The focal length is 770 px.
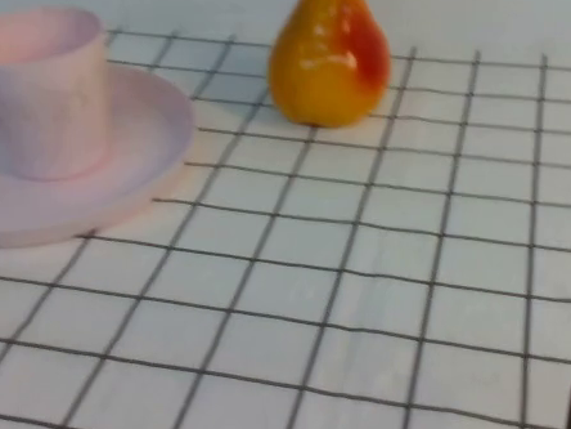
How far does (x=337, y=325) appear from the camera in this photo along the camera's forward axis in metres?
0.375

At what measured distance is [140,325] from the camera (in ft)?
1.251

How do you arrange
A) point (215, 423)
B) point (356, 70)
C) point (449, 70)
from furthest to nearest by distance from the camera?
point (449, 70) → point (356, 70) → point (215, 423)

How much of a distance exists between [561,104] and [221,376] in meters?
0.309

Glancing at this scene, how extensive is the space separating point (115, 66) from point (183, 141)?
0.328 feet

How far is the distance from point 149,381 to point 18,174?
18.5 cm

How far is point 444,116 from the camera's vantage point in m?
0.516

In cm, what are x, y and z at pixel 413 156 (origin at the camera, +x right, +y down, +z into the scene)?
(8.0, -3.6, 48.3)

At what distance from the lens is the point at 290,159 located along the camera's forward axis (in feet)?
1.587

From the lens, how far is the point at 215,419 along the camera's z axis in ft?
1.108

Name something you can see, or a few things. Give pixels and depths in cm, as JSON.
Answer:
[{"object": "cup", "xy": [41, 90], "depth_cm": 42.2}, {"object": "plate", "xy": [152, 144], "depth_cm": 49.1}]

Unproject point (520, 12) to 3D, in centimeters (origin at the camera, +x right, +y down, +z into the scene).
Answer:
(16.7, -14.4, 55.4)

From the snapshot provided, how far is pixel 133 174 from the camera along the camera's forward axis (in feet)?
1.546

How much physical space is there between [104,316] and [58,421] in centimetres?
6.2

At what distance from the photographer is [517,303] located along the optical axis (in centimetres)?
38.5

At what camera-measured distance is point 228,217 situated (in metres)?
0.443

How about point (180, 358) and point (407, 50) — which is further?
point (407, 50)

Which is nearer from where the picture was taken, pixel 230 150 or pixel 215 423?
pixel 215 423
